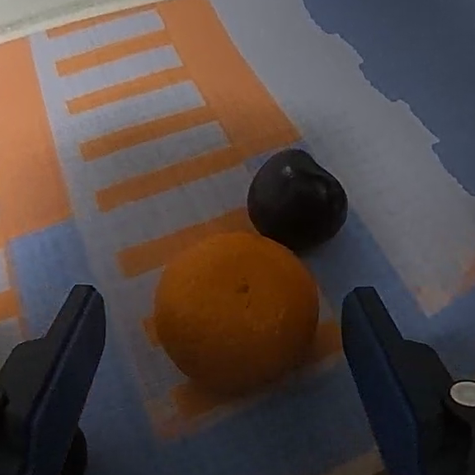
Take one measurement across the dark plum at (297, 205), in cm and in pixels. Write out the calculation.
Real span ≈ 3.0 cm
Opposite edges: (259, 167), (330, 238)
Span in pixels = √((330 - 259)² + (238 - 167)²) = 100 px
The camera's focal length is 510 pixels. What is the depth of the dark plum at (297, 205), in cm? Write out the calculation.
Distance from the camera = focal length · real span / span in pixels = 510 · 3.0 / 100 = 15.3 cm
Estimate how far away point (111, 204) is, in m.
0.166
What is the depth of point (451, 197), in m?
0.168
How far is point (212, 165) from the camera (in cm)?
17.7
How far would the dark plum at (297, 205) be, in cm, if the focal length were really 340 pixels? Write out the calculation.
Distance from the camera = focal length · real span / span in pixels = 340 · 3.0 / 100 = 10.2 cm
